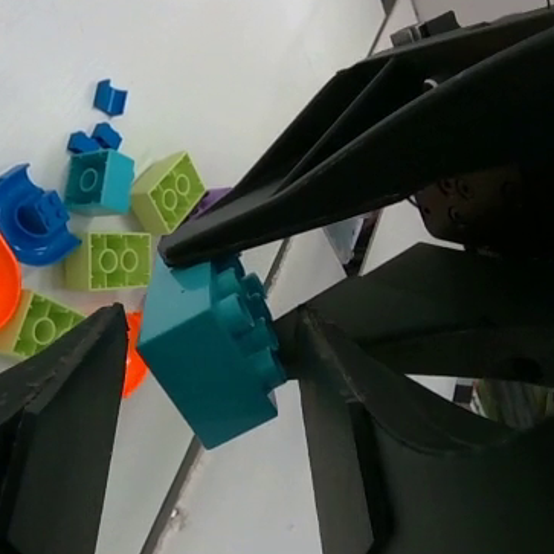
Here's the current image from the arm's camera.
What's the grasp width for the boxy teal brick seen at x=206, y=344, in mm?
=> 29 mm
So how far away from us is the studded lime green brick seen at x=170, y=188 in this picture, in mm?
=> 374 mm
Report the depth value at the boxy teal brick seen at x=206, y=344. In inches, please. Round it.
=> 5 in
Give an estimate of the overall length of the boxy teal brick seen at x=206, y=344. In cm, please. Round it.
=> 4 cm
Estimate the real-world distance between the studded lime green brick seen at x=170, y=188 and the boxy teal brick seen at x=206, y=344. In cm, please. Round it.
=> 25 cm
